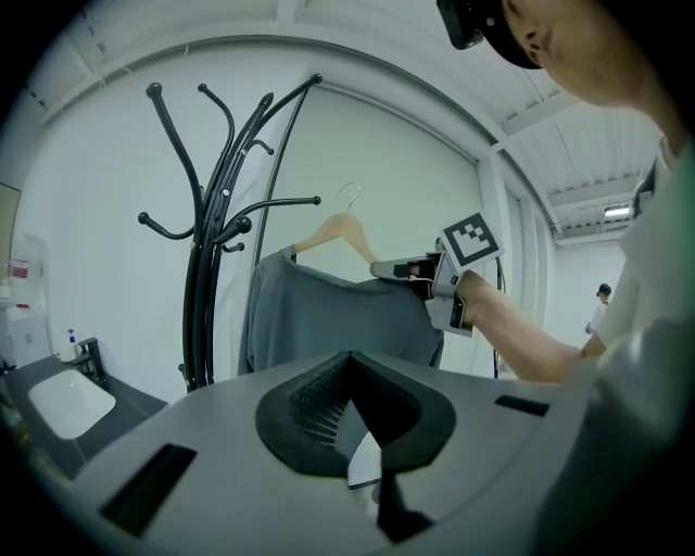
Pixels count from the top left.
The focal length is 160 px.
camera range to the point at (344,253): 761 millimeters
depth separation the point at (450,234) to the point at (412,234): 700 millimeters
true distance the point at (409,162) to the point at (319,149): 569 millimeters
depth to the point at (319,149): 721 millimeters
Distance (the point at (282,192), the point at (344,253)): 406 millimeters
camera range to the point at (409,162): 886 millimeters
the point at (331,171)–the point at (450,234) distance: 768 millimeters
